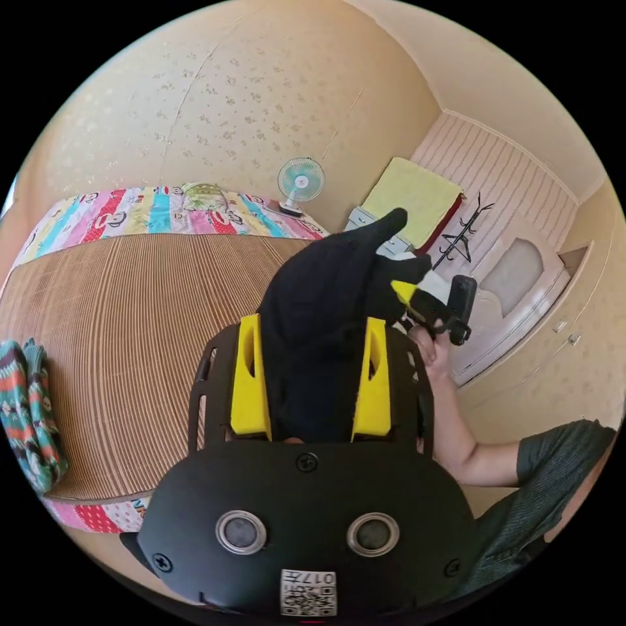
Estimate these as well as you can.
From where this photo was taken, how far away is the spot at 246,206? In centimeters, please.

107 cm

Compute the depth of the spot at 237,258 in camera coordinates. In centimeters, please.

63 cm

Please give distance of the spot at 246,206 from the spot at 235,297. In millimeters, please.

940 mm

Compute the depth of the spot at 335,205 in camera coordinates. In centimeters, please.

185 cm

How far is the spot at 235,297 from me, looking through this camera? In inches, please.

20 in

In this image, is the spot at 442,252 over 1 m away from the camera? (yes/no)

Yes

